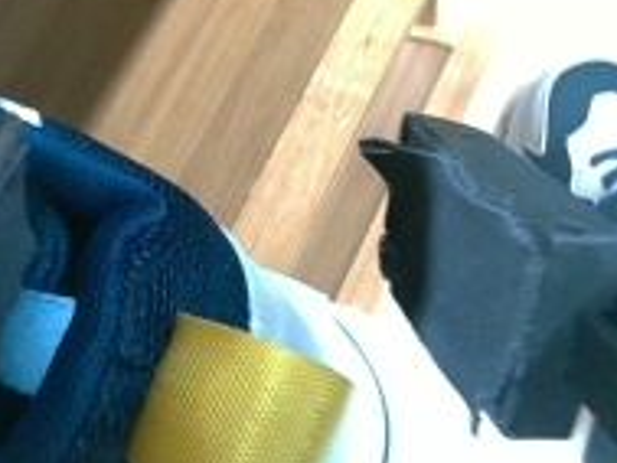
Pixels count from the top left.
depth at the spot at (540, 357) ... 3.4 inches
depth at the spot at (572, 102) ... 14.6 inches
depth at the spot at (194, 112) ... 8.9 inches
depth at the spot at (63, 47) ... 9.6 inches
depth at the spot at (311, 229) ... 8.1 inches
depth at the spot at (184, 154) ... 8.7 inches
